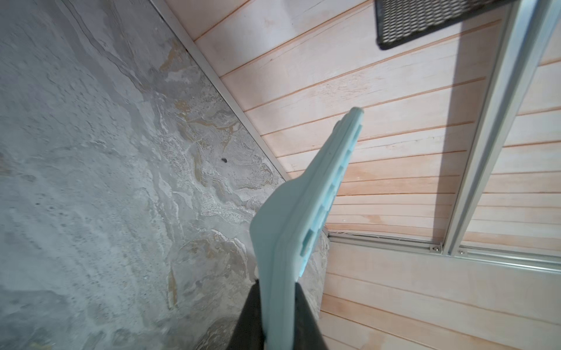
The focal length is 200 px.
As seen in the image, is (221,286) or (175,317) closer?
(175,317)

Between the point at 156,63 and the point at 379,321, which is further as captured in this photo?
the point at 379,321

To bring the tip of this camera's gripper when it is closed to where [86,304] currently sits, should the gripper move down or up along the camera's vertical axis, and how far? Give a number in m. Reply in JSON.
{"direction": "down", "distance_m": 0.065}

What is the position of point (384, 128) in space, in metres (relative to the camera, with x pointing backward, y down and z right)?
(-0.366, -0.089, 0.204)

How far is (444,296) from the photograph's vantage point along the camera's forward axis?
582 mm

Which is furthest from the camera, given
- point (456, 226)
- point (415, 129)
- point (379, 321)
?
point (379, 321)

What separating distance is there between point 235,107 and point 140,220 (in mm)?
244

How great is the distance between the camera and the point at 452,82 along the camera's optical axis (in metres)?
0.28

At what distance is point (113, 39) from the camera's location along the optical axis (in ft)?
0.71

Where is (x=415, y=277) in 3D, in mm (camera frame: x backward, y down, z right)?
(-635, 298, 454)

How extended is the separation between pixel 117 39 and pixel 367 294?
2.784 ft

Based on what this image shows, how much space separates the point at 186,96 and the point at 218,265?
0.25m

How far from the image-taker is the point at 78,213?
0.622 ft

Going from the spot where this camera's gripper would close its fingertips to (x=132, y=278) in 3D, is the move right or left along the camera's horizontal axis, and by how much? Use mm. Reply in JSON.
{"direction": "left", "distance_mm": 163}

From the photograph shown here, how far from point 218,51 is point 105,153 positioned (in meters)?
0.22

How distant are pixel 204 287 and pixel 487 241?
2.415ft

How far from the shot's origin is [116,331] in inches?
8.27

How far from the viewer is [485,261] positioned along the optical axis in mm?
563

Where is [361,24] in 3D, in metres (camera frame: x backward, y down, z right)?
(-0.251, -0.185, 0.110)

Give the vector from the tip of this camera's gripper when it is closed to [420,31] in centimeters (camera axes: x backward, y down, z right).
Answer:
(-2.4, -13.5, 8.8)

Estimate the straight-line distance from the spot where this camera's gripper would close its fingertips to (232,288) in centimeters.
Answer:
29.5

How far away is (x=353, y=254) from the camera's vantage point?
2.469 ft

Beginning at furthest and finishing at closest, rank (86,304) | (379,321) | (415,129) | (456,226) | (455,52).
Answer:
(379,321), (456,226), (415,129), (455,52), (86,304)

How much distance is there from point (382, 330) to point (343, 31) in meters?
0.76

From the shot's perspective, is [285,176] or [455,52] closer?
[455,52]

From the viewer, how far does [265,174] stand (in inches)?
17.09

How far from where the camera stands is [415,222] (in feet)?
1.92
